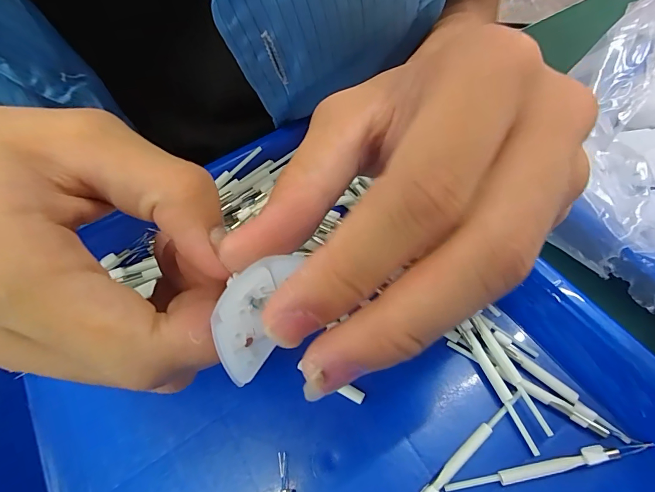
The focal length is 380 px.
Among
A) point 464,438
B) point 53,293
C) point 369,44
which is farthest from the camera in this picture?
point 369,44

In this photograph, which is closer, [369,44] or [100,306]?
[100,306]

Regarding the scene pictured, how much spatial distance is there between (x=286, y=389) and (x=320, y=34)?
0.155 meters

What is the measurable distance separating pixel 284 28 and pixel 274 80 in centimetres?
2.5

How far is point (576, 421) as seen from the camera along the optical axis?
0.483ft

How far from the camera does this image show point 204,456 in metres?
0.163

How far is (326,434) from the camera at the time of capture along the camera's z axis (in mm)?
160

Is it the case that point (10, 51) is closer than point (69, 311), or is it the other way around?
point (69, 311)

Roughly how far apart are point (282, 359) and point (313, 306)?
101 mm

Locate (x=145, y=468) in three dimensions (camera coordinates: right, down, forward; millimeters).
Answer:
(-78, 97, 164)

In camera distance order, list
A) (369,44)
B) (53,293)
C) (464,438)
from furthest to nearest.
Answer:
1. (369,44)
2. (464,438)
3. (53,293)

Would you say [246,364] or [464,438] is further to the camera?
[464,438]

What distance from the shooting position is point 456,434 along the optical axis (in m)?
0.151

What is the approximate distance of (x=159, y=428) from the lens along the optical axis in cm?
17.1

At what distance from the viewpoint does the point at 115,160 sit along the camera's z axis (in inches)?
4.47

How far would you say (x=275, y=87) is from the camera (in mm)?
181

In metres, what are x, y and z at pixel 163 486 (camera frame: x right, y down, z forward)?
(-0.069, 0.103, 0.160)

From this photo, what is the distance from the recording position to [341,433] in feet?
0.524

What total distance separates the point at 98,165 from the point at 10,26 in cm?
9.6

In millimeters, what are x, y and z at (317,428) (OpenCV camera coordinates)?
(-4, 80, 161)

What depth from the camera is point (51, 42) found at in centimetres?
17.1

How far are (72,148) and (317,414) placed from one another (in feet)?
0.438

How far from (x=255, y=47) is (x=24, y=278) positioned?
4.73 inches
